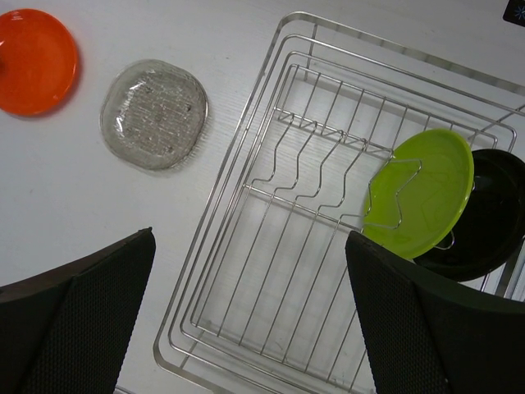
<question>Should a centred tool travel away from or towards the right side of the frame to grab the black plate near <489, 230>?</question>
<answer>towards</answer>
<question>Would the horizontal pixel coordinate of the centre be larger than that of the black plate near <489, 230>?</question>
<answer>no</answer>
